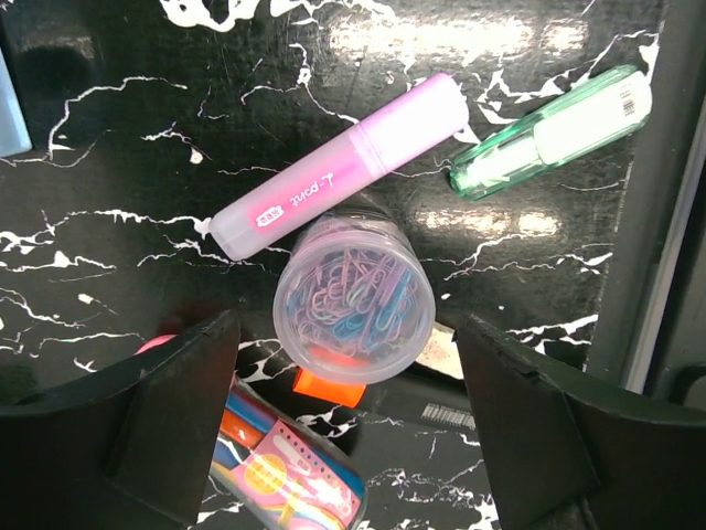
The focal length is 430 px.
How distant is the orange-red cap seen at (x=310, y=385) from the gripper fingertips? about 7.6 cm
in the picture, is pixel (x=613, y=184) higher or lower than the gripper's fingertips higher
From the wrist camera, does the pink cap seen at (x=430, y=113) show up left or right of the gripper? right
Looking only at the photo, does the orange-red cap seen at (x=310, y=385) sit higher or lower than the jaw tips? lower
